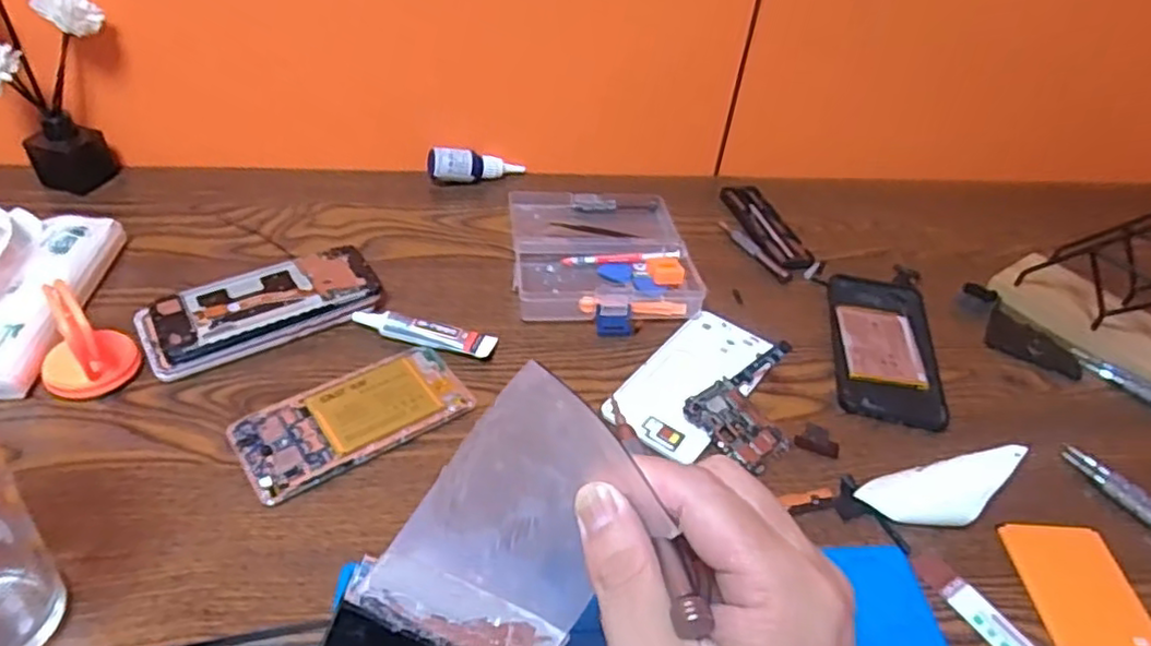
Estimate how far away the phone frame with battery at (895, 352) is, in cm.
56.5
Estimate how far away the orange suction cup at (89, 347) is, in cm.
44.6
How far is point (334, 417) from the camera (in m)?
0.455
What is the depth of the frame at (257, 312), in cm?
52.0
